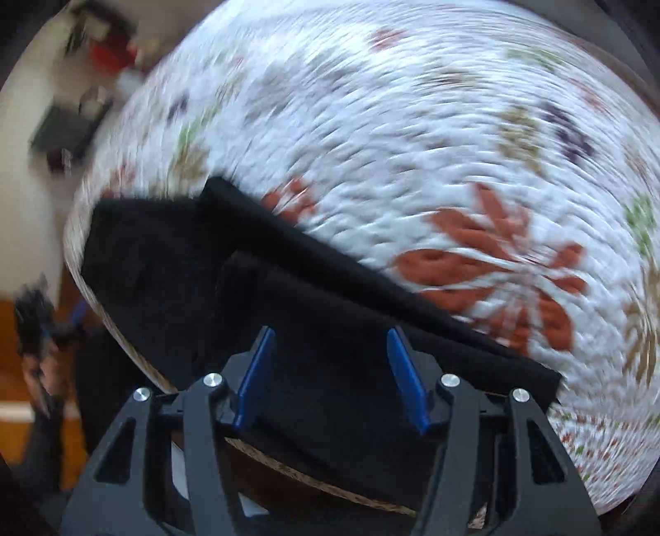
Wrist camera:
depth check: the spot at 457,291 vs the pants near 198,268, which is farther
pants near 198,268

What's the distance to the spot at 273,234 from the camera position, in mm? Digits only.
234

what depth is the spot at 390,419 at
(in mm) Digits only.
173

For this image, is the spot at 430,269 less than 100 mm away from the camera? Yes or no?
no

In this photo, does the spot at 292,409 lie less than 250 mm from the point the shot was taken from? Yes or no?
yes

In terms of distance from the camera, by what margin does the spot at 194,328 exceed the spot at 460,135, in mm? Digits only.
42

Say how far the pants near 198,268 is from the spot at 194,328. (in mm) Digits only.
68

